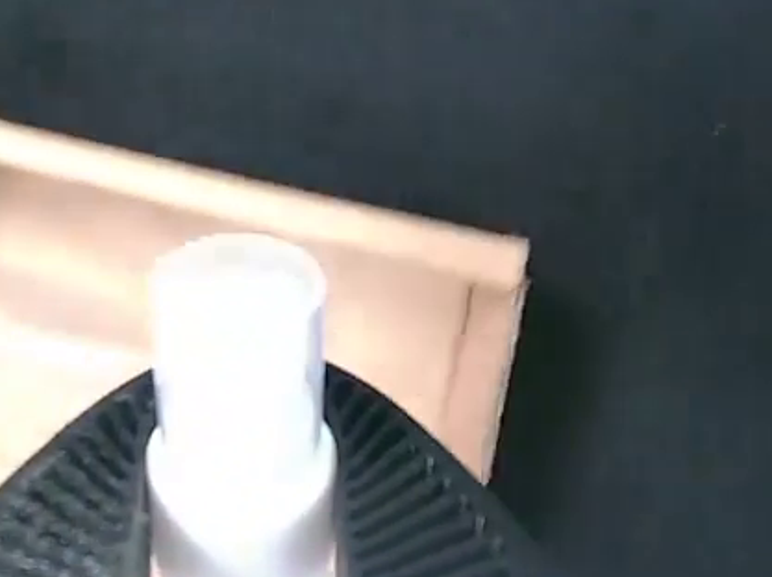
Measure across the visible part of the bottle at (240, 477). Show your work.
Actual span ≈ 2.4 cm
Edges: (149, 477), (334, 477)
Span in pixels = 334 − 149 = 185 px
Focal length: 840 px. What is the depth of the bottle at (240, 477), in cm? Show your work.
Distance from the camera = focal length × actual span / span in pixels = 840 × 2.4 / 185 = 10.9 cm
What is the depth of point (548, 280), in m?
0.193
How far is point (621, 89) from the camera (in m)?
0.188
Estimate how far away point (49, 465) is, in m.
0.104
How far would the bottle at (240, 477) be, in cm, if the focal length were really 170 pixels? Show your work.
Distance from the camera = focal length × actual span / span in pixels = 170 × 2.4 / 185 = 2.2 cm
